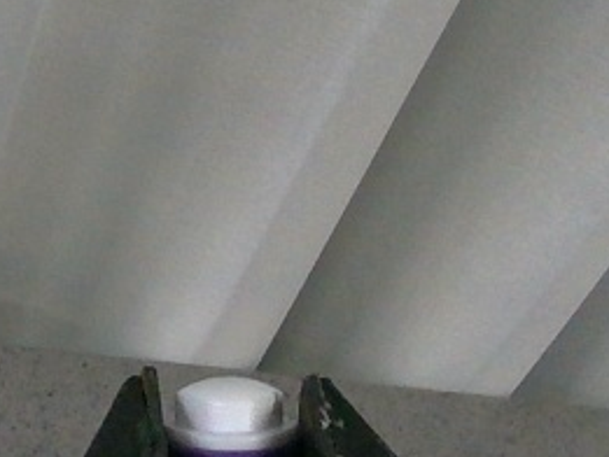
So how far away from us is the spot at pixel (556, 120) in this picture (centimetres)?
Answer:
about 42.4 centimeters
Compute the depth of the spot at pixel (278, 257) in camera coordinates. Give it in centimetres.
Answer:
about 40.5 centimeters
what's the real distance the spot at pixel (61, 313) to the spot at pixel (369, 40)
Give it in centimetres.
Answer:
about 18.9 centimeters
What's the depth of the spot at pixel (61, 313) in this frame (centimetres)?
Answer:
about 42.2 centimeters
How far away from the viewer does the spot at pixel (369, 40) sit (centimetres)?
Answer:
about 34.4 centimeters
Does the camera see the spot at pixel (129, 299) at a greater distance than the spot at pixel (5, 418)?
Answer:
yes
